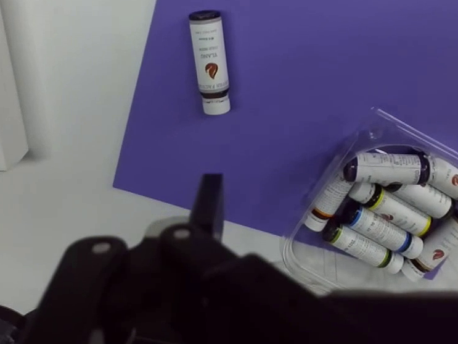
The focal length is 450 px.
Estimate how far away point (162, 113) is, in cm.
38.2
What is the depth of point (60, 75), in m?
0.371
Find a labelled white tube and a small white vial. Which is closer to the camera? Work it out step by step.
Labelled white tube: at (447, 236), depth: about 40.3 cm
Small white vial: at (206, 26), depth: about 32.9 cm
Compare the depths: 32.9 < 40.3
Closer to the camera: small white vial
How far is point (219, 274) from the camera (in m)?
0.093
